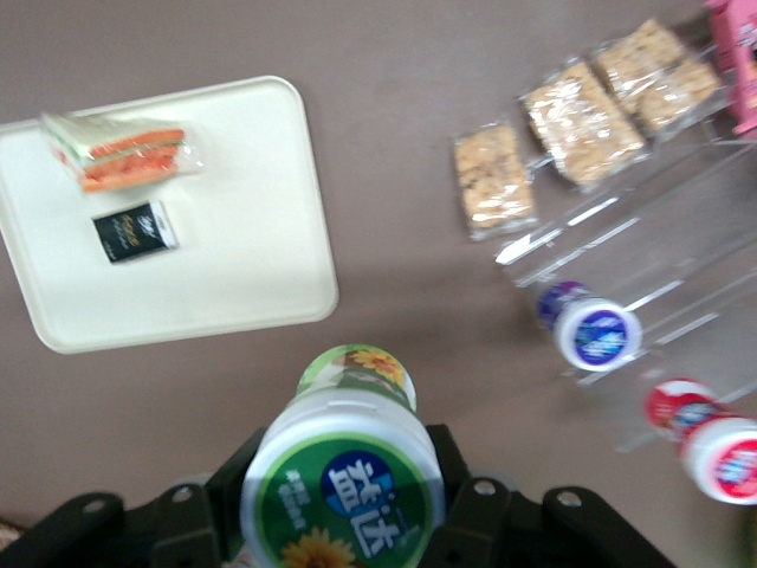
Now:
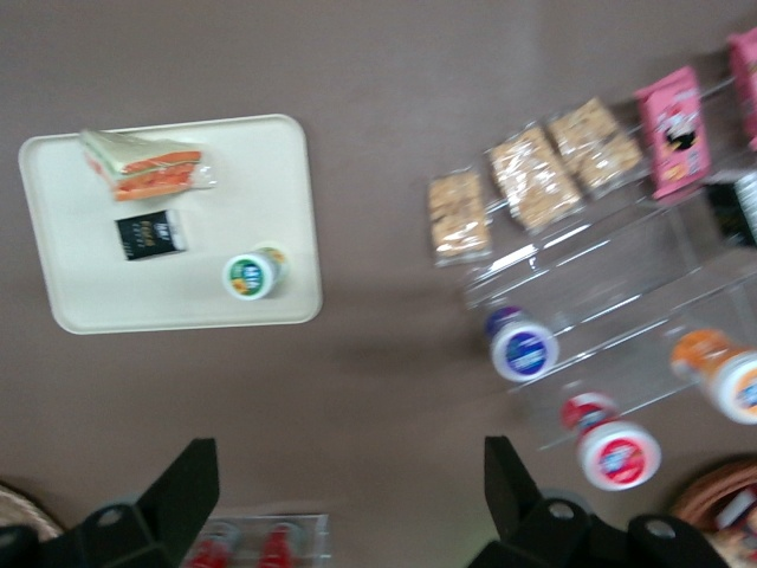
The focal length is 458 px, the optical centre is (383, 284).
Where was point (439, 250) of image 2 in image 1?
[474, 220]
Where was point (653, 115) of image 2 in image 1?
[733, 28]
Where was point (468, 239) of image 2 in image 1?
[509, 205]
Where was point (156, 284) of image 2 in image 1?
[148, 289]
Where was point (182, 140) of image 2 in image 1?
[161, 117]
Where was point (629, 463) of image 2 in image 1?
[754, 472]
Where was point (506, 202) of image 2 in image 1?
[550, 158]
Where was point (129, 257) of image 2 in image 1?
[112, 259]
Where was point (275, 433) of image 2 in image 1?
hidden
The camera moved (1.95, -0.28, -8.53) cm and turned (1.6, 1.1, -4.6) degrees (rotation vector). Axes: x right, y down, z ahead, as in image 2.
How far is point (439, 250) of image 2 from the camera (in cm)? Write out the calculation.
In image 1: (474, 220)
Lens distortion: small
Without the rotation = (474, 220) rotated by (-1.6, -1.1, 4.6) degrees = (469, 240)
Disparity in x = 469 - 439 = 30 px
Pixels from centre = 469 - 383 = 86 px
Depth = (focal length × move right - pixels from centre × move ahead) / disparity = (458 × 1.95 - 86 × (-8.53)) / 30 = (893.1 - (-733.58)) / 30 = 1626.68 / 30 = 54.2 cm
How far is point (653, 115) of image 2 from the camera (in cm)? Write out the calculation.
In image 1: (733, 28)
Lens distortion: small
Without the rotation = (733, 28) rotated by (-1.6, -1.1, 4.6) degrees = (733, 76)
Disparity in x = 733 - 653 = 80 px
Pixels from centre = 733 - 383 = 350 px
Depth = (focal length × move right - pixels from centre × move ahead) / disparity = (458 × 1.95 - 350 × (-8.53)) / 80 = (893.1 - (-2985.5)) / 80 = 3878.6 / 80 = 48.5 cm
